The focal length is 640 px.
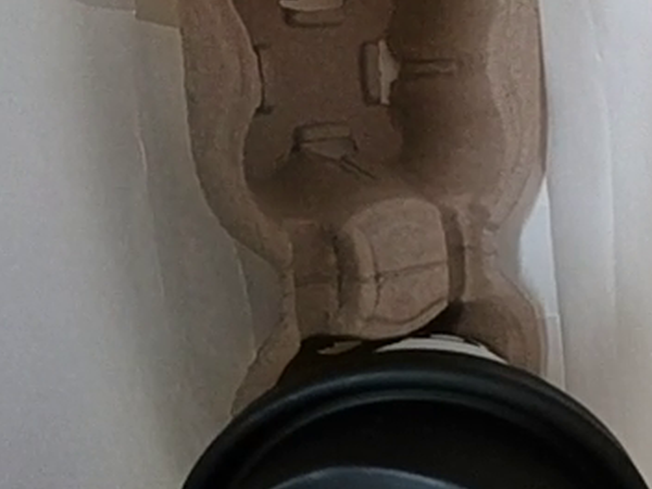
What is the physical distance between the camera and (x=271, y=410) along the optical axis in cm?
9.8

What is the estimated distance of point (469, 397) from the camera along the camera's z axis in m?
0.09

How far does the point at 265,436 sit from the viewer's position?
98 mm

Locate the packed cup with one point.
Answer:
(419, 467)

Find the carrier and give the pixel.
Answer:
[345,78]

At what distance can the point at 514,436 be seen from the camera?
9.1 centimetres

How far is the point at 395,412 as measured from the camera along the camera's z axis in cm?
9.3

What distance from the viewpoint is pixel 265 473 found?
9.0 centimetres

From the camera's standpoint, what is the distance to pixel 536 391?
0.305 feet

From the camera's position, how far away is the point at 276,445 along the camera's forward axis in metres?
0.09
